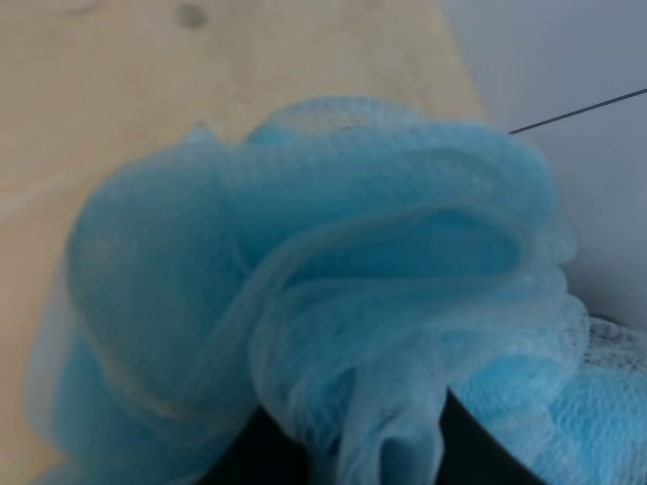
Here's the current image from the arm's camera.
**In three-dimensional space, how far apart are the spot at (560, 75) and the spot at (550, 51)?**
approximately 1.7 cm

**Tell me if the spot at (212, 29) is nearer to the camera than 16 cm. Return a boolean.**
false

**How far away does the spot at (560, 75) sit from the point where this was shot?**
approximately 39.8 cm

